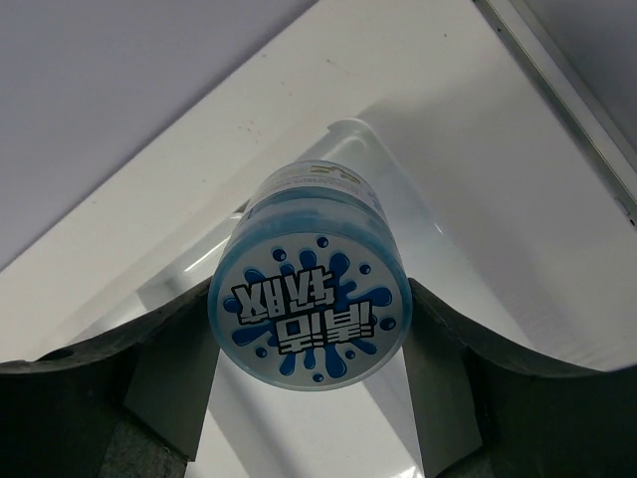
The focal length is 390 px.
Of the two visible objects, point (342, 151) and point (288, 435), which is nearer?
point (342, 151)

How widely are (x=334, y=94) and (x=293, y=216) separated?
0.169 meters

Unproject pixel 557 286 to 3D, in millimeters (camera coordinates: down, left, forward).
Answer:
(30, -136, 228)

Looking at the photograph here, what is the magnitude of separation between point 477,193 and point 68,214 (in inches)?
12.08

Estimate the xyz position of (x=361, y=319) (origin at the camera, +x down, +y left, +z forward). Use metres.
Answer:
(0.025, -0.010, 0.116)

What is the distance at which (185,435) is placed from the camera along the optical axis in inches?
4.13

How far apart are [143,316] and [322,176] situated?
0.071 m

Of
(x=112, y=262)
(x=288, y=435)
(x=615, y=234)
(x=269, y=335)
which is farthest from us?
(x=112, y=262)

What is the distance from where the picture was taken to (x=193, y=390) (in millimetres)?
111

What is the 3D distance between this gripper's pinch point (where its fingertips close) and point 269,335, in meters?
0.034

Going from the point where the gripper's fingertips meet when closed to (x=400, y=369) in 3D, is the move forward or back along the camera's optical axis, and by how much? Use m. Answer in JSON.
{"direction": "forward", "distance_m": 0.095}

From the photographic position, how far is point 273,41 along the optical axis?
10.29 inches

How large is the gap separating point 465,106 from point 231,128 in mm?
156

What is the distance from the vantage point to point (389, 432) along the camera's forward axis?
25.2 centimetres

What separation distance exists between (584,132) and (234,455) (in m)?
0.318

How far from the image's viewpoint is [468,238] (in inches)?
9.32

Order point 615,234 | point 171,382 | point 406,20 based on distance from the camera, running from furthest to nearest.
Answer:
1. point 406,20
2. point 615,234
3. point 171,382

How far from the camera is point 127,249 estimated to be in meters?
0.298

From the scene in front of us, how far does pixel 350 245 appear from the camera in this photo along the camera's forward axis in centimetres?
10.7

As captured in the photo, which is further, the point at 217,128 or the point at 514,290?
the point at 217,128

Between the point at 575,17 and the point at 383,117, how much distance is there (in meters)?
0.120

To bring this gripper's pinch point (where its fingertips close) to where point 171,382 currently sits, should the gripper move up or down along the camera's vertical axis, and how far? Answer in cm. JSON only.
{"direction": "down", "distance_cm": 1.7}

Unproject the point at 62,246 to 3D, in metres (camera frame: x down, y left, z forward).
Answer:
(0.008, 0.215, 0.313)

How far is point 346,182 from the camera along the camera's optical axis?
0.454ft

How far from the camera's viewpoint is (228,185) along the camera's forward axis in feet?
0.901

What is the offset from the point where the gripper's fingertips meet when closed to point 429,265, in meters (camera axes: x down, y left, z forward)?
(-0.001, -0.069, 0.093)
